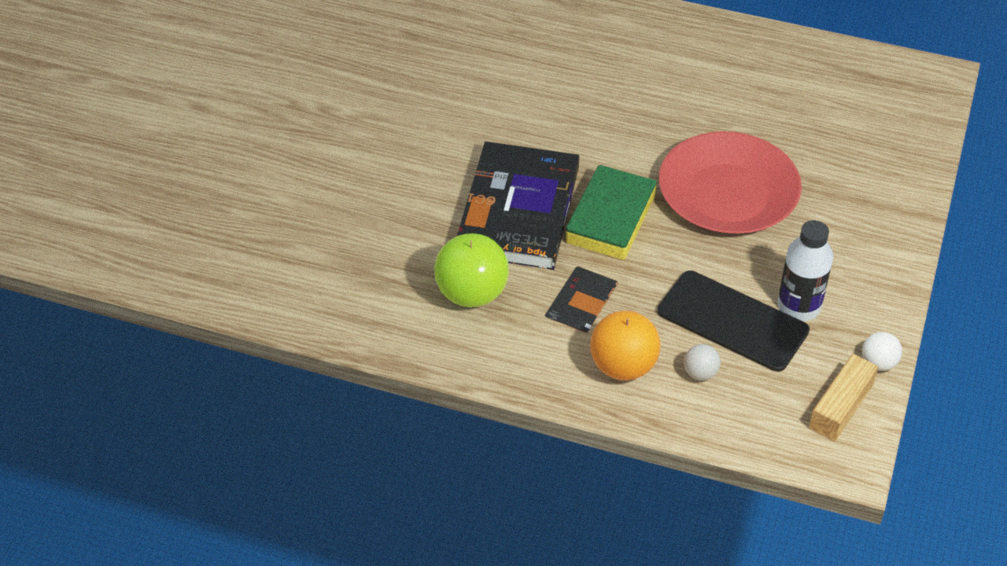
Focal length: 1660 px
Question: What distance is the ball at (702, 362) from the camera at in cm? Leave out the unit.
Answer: 180

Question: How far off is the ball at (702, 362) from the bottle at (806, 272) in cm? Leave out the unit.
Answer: 15

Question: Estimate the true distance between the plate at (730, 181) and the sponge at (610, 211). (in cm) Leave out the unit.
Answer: 17

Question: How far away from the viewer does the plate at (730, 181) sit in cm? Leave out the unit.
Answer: 202

